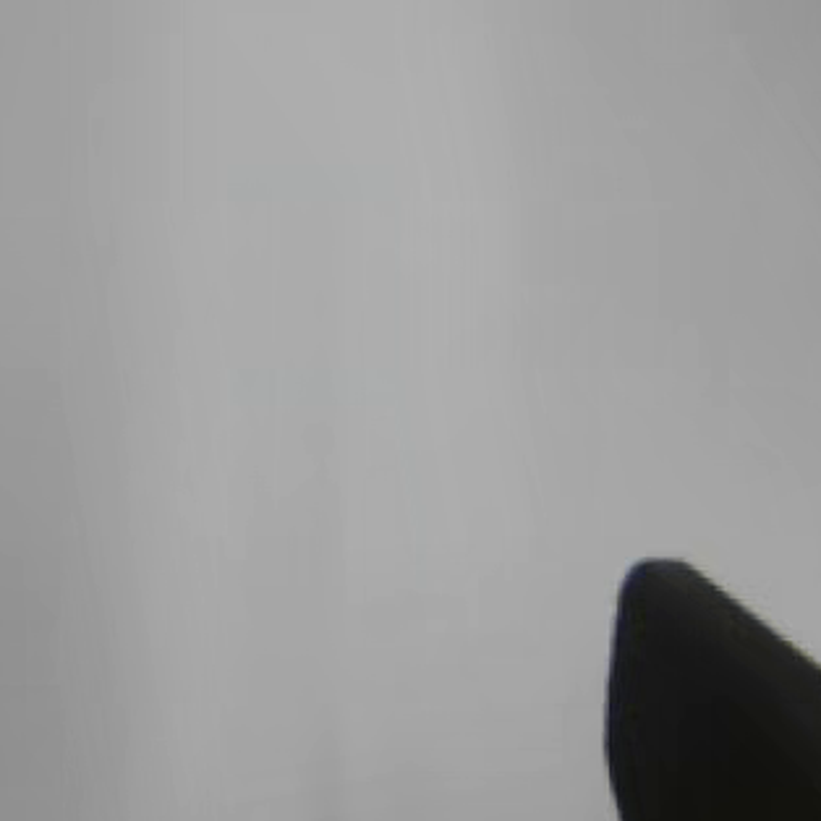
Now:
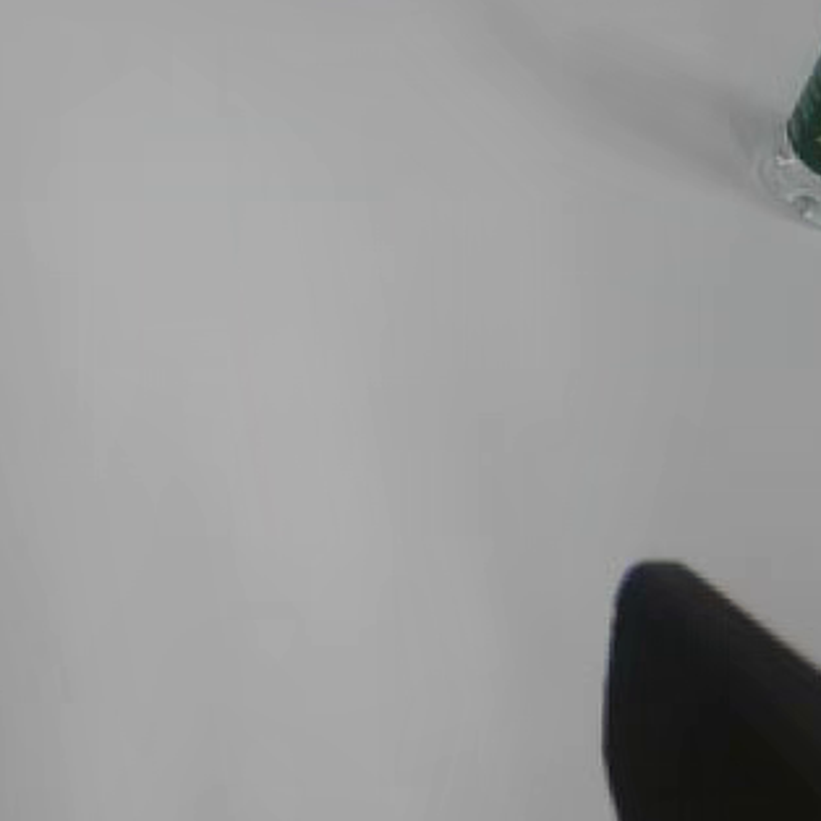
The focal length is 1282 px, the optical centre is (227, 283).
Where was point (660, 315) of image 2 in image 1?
out of view
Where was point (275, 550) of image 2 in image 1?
[411, 307]
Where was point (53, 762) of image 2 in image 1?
[160, 516]
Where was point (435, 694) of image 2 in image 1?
[564, 486]
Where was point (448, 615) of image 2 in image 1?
[591, 401]
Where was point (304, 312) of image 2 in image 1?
[475, 11]
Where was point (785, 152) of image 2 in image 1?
out of view
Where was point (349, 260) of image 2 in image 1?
out of view
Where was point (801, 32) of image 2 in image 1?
out of view
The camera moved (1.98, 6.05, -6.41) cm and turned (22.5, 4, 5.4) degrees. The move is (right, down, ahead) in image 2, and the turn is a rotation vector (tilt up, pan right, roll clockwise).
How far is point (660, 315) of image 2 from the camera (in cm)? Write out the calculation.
In image 1: out of view, so can't triangulate
Depth by eye ≈ 48.4 cm
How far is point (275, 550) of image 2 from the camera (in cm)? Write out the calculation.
In image 1: (411, 307)
Lens distortion: small
Without the rotation = (411, 307) rotated by (-22.5, -4, -5.4) degrees = (358, 824)
Parallax in y = 824 - 550 = 274 px
Pixels from centre = 824 - 283 = 541 px
Depth = (focal length · move down - pixels from centre · move ahead) / parallax = (1282 · 6.05 - 541 · (-6.41)) / 274 = (7756.1 - (-3467.81)) / 274 = 11223.91 / 274 = 41.0 cm
